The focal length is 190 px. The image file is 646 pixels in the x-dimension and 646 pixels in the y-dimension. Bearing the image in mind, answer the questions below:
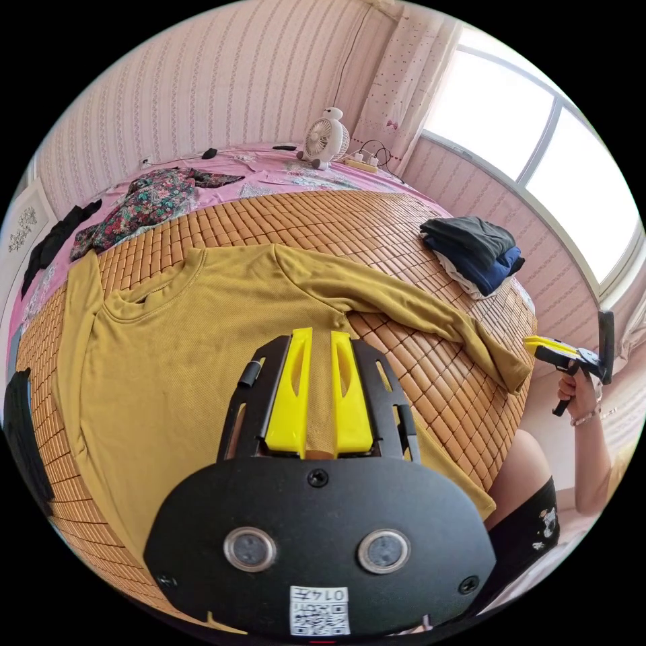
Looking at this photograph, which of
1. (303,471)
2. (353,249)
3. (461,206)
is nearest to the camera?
(303,471)

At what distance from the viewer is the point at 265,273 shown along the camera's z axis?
0.914 ft

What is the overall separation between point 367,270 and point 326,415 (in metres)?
0.244

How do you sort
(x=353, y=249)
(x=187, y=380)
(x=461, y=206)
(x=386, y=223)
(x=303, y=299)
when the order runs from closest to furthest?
1. (x=187, y=380)
2. (x=303, y=299)
3. (x=353, y=249)
4. (x=386, y=223)
5. (x=461, y=206)

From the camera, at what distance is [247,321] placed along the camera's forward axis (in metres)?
0.235

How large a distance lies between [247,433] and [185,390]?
0.180m

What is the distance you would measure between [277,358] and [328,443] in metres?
0.141

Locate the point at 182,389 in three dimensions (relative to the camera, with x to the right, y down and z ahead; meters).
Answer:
(-0.169, 0.071, 0.176)

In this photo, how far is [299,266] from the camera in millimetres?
296

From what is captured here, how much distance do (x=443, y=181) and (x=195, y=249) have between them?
5.470 ft

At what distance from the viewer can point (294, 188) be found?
509 mm

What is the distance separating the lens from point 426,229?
17.96 inches

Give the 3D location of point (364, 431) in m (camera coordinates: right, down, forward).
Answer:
(0.014, 0.039, 0.065)

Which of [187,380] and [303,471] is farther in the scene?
[187,380]

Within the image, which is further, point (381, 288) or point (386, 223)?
point (386, 223)

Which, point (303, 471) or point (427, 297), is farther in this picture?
point (427, 297)

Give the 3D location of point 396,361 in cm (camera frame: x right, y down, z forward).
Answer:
(10.0, 4.7, 25.7)

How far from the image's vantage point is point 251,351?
0.216 meters

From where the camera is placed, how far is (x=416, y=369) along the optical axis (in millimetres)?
256

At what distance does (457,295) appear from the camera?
378mm

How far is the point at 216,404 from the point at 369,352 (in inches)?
7.04

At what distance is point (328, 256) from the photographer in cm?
31.9

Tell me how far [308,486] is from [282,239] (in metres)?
0.394
